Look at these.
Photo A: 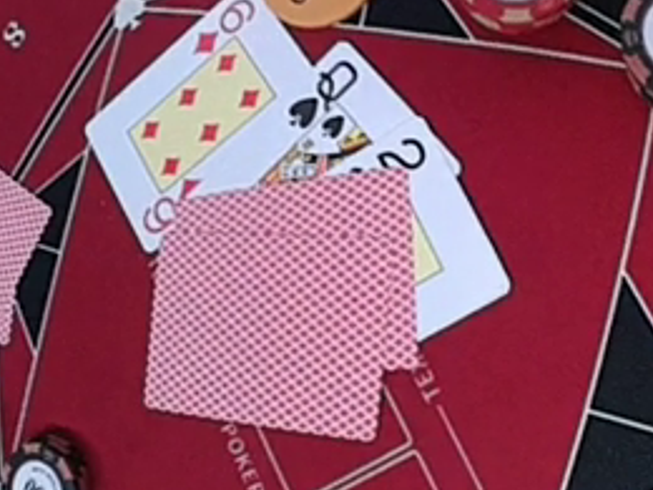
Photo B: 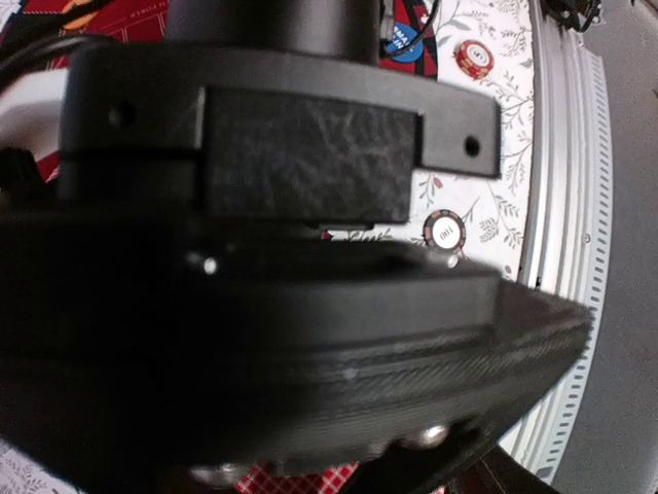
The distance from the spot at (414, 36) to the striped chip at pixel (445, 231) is 188 millimetres.
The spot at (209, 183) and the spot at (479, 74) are 350 millimetres apart.
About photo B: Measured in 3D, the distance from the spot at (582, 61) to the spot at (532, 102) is 151 millimetres.
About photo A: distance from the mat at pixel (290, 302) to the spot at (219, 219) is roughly 41 millimetres
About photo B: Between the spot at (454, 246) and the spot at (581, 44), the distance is 373 millimetres.
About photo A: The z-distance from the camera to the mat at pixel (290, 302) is 277 millimetres.
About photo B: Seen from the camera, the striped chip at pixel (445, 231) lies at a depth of 282 millimetres.
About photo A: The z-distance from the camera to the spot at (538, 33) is 256 millimetres.
